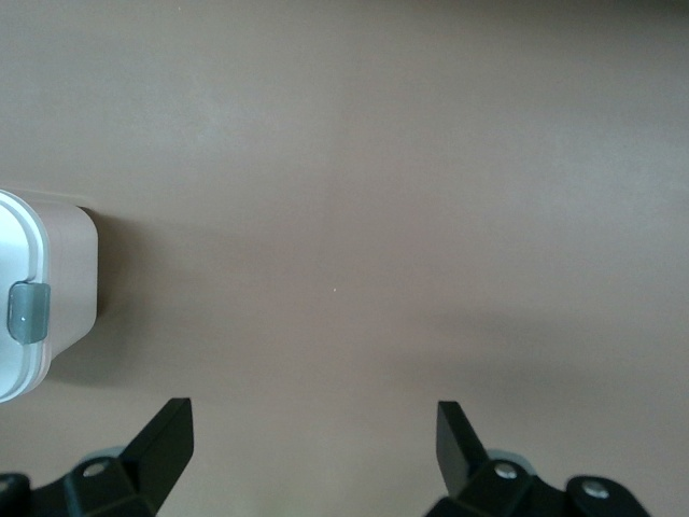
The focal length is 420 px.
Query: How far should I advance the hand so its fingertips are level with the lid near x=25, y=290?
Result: 26.7 centimeters.
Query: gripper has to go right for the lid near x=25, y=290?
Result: Nope.
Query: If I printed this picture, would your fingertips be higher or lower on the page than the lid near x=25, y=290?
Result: Lower.
